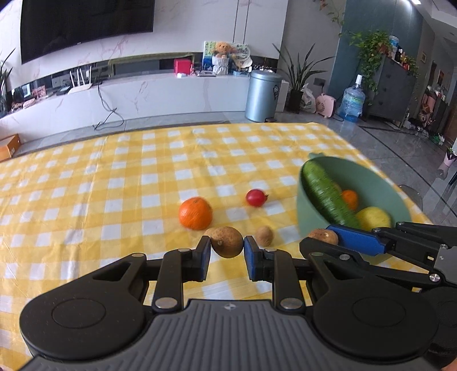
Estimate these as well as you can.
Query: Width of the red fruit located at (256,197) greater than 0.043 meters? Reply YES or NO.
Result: NO
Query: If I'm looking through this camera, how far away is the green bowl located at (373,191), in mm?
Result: Around 316 millimeters.
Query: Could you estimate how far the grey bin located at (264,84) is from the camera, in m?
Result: The grey bin located at (264,84) sits about 1.441 meters away.
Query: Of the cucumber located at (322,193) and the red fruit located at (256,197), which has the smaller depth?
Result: That would be the cucumber.
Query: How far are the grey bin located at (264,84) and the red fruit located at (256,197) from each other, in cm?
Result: It's about 139.2 centimeters.
